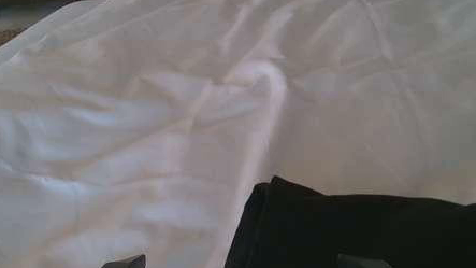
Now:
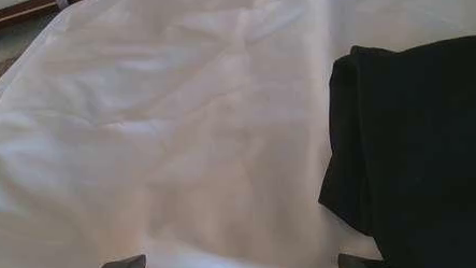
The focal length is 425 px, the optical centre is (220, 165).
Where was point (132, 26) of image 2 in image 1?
[100, 68]
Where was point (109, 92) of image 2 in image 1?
[45, 138]
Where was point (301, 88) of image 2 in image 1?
[223, 195]
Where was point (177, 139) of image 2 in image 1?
[91, 212]
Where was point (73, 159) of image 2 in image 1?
out of view
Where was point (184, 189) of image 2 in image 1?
out of view
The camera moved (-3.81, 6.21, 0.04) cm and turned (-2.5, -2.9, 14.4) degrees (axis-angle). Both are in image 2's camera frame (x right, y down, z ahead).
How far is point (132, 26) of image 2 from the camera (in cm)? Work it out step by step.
Match in image 1: (100, 68)
Lens distortion: small
With the camera's turn undone = (100, 68) rotated by (2.5, 2.9, -14.4) degrees = (99, 80)
Parallax in y = 80 − 26 = 54 px
Pixels from centre = 80 − 165 = -85 px
Depth = (focal length × move down − pixels from centre × move ahead) / parallax = (425 × 6.21 − (-85) × 0.04) / 54 = (2639.25 − (-3.4)) / 54 = 2642.65 / 54 = 48.9 cm
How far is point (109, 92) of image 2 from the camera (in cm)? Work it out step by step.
Match in image 1: (45, 138)
Lens distortion: small
With the camera's turn undone = (45, 138) rotated by (2.5, 2.9, -14.4) degrees = (66, 161)
Parallax in y = 161 − 92 = 69 px
Pixels from centre = 161 − 165 = -4 px
Depth = (focal length × move down − pixels from centre × move ahead) / parallax = (425 × 6.21 − (-4) × 0.04) / 69 = (2639.25 − (-0.16)) / 69 = 2639.41 / 69 = 38.3 cm
